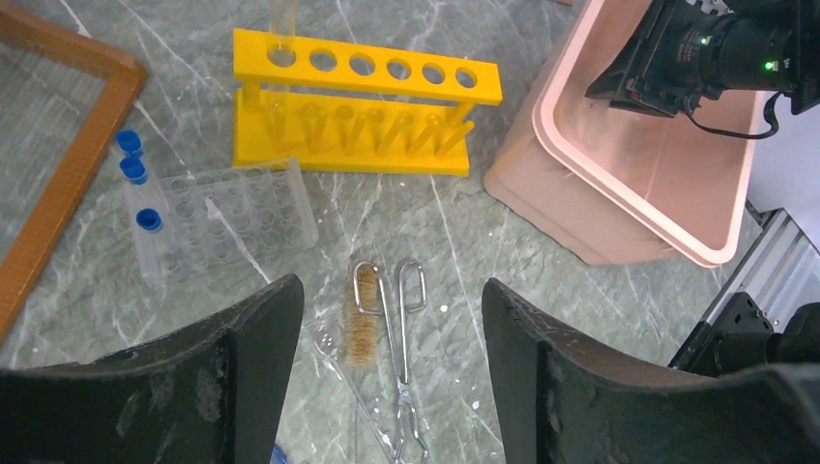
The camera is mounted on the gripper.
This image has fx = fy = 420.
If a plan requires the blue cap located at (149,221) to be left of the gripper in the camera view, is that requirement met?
yes
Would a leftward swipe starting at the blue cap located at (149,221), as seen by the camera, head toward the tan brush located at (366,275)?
no
